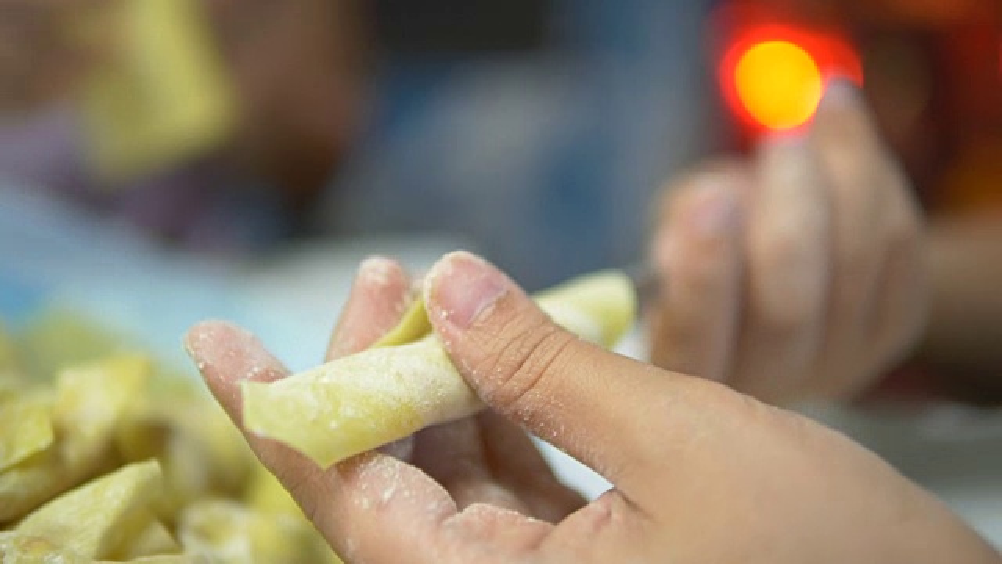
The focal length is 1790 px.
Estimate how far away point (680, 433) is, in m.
0.35
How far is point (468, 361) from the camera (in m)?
0.38
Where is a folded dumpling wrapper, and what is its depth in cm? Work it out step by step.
Position in the image: (410, 378)
Edge pixels: (257, 434), (633, 296)
Size in pixels = sqrt((633 - 257)^2 + (434 - 296)^2) = 401 px
Physical size: about 8.5 cm
Distance from the camera = focal length * physical size / size in pixels = 1790 * 8.5 / 401 = 37.9 cm
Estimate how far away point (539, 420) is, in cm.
36.8
